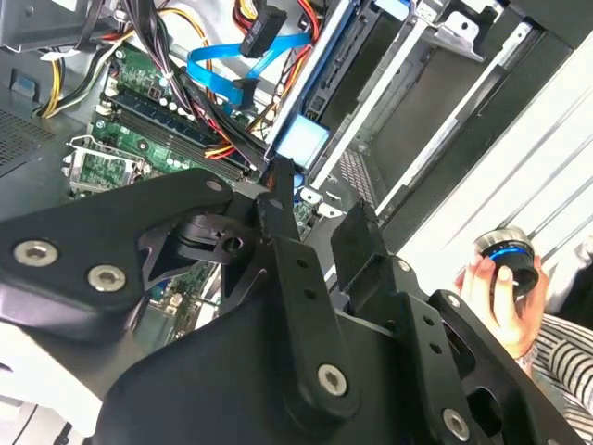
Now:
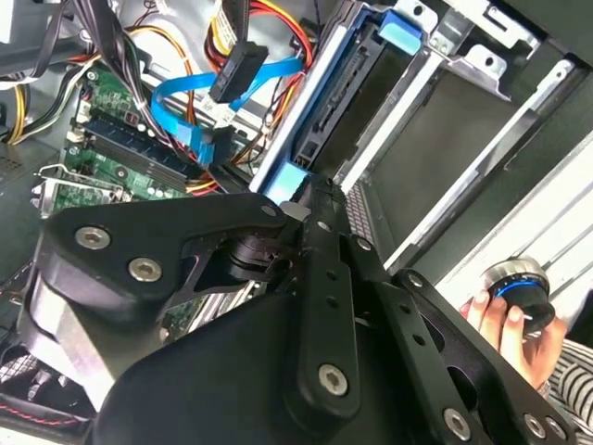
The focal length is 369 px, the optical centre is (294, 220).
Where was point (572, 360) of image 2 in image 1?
[561, 336]
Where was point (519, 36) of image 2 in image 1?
[486, 3]
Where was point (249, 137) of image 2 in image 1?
[259, 111]
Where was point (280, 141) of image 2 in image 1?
[292, 98]
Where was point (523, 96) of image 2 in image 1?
[492, 53]
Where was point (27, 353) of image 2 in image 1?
hidden
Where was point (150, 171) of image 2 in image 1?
[169, 143]
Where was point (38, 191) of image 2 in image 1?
[69, 160]
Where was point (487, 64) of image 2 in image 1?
[463, 28]
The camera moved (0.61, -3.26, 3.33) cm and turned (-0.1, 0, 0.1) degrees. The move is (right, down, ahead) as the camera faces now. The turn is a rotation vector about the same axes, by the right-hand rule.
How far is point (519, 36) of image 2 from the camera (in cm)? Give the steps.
Match in image 1: (486, 3)
Lens distortion: small
Without the rotation = (486, 3) rotated by (0.1, 0, -0.1) degrees = (486, 2)
Shift in y = 2 - 36 = -34 px
Pixels from centre = 2 - 220 = -218 px
Depth = (focal length * move down - pixels from centre * move ahead) / shift = (369 * (-3.26) - (-218) * 3.33) / (-34) = (-1202.94 - (-725.94)) / (-34) = -477 / (-34) = 14.0 cm
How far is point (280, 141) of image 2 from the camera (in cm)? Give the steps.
Match in image 1: (292, 98)
Lens distortion: small
Without the rotation = (292, 98) rotated by (0.1, 0, -0.1) degrees = (292, 97)
Shift in y = 97 - 141 = -44 px
Pixels from centre = 97 - 220 = -123 px
Depth = (focal length * move down - pixels from centre * move ahead) / shift = (369 * (-3.26) - (-123) * 3.33) / (-44) = (-1202.94 - (-409.59)) / (-44) = -793.35 / (-44) = 18.0 cm
